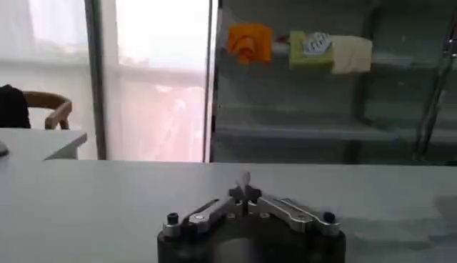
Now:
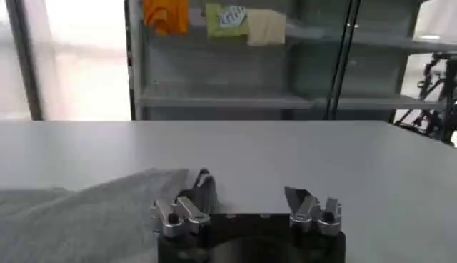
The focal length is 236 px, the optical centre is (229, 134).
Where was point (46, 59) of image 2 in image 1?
[115, 83]
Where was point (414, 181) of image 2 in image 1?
out of view
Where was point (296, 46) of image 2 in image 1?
[369, 73]
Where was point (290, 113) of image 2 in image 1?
[359, 144]
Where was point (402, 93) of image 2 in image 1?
out of view
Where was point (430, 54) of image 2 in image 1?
out of view
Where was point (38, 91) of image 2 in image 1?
[104, 113]
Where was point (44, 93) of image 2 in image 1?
[109, 115]
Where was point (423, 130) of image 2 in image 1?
out of view
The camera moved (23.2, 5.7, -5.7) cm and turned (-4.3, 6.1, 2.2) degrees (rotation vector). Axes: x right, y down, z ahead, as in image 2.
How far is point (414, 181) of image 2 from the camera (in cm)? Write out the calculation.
Same point in image 1: out of view, so can't triangulate
Estimated depth ~ 38.8 cm
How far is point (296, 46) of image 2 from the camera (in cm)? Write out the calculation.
Same point in image 1: (369, 73)
Lens distortion: small
Without the rotation = (369, 73) rotated by (4.3, -6.1, -2.2) degrees = (337, 53)
Shift in x = 337 - 296 = 41 px
Pixels from centre = 337 - 229 = 108 px
Depth = (focal length * move right - pixels from centre * move ahead) / shift = (236 * 23.2 - 108 * (-5.7)) / 41 = (5475.2 - (-615.6)) / 41 = 6090.8 / 41 = 148.6 cm
